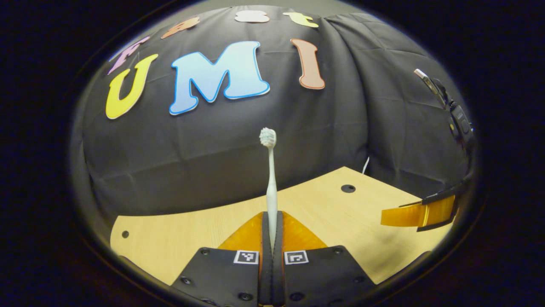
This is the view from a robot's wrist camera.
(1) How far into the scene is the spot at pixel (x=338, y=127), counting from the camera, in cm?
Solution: The spot at pixel (x=338, y=127) sits about 69.8 cm away.
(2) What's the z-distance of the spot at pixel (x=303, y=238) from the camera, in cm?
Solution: It's 8.1 cm away.
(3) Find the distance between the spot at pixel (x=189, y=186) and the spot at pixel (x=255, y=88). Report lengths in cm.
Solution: Best guess: 54.5 cm.
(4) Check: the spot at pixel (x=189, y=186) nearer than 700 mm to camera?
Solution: yes
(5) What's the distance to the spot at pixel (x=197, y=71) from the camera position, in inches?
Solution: Around 15.1 in.
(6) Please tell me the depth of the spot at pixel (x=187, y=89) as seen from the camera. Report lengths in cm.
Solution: 39.7 cm from the camera.
